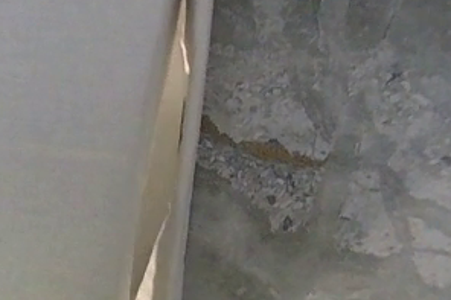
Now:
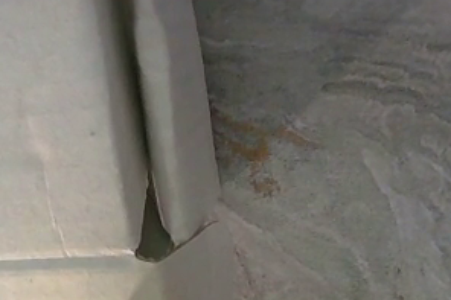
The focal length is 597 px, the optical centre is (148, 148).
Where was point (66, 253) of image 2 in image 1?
out of view
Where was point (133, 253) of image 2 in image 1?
out of view
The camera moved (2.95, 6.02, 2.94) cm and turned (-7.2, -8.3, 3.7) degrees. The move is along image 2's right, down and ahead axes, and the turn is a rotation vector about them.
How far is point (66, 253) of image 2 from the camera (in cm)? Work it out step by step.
In image 1: out of view, so can't triangulate
Estimated depth: about 9.2 cm
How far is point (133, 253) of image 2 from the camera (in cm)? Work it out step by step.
In image 1: out of view, so can't triangulate
Estimated depth: about 8.9 cm
